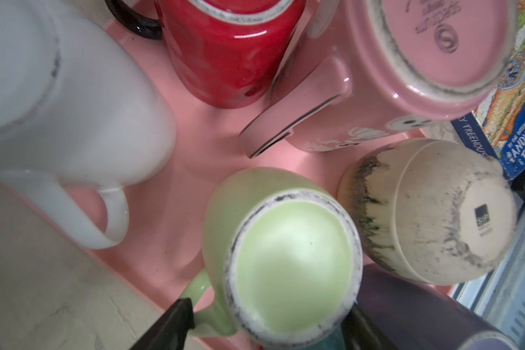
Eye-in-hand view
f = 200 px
Gripper shoves the white mug at 80,121 sideways, camera view: which way does it go, left or right? Return JSON. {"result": "left"}
To move the pink tray at 157,260 toward the middle of the image, do I slide it left or right? Return JSON. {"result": "right"}
If the green mug at 283,270 is dragged toward the white mug at 80,121, which side of the green mug at 283,270 leads, left or right? Return JSON. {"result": "left"}
Measuring in pixels up from the bottom edge of the photo, is the green mug at 283,270 at a greater height than the white mug at 80,121? Return JSON. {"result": "no"}
Calling sorted(objects, key=lambda o: o.y) on pixel coordinates with y pointing down, which is last, the white mug at 80,121 or the green mug at 283,270? Return JSON. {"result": "the green mug"}
